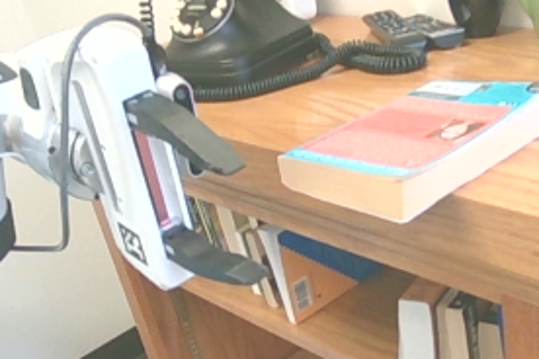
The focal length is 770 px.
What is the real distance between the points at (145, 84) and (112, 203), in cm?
11.9
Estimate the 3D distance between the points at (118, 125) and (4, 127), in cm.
13.6
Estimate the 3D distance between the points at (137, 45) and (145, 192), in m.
0.102
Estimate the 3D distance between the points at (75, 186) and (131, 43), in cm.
14.2
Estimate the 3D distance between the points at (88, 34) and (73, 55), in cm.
2.4
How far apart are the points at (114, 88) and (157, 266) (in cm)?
14.8
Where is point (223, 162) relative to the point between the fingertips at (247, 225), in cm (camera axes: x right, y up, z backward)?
-1.0, 3.5, 3.1
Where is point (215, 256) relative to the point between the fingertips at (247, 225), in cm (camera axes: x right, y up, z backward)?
-2.8, -1.8, -4.5
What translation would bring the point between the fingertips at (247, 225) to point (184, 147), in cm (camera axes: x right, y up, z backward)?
-3.6, 4.7, 2.0
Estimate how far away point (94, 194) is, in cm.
60.9
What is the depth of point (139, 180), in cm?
54.3
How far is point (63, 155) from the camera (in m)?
0.575
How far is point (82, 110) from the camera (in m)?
0.548
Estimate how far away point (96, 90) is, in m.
0.509
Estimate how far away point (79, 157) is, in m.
0.566
